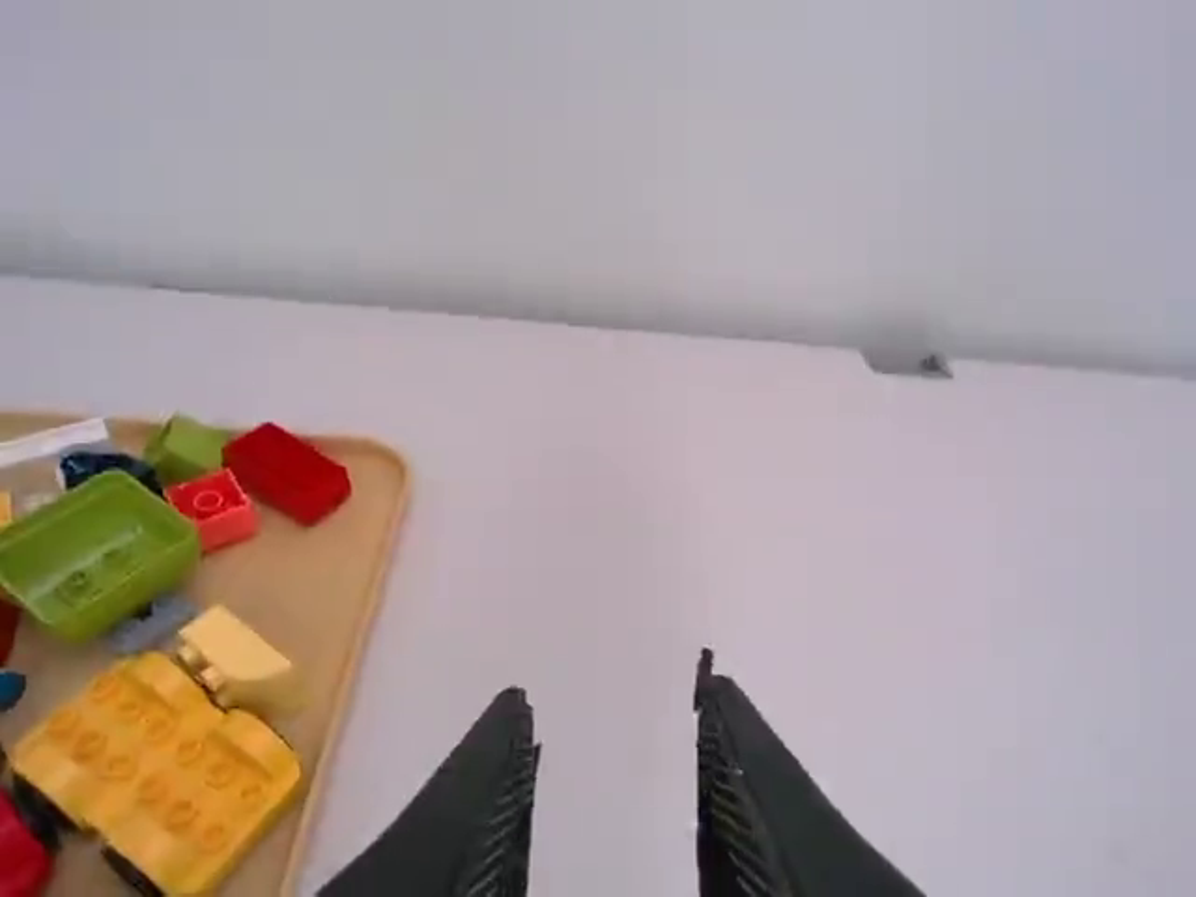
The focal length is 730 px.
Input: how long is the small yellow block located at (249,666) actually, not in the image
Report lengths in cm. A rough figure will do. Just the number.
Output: 6
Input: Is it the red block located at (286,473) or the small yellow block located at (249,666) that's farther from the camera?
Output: red block
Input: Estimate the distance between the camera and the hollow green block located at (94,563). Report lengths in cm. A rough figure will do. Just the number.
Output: 31
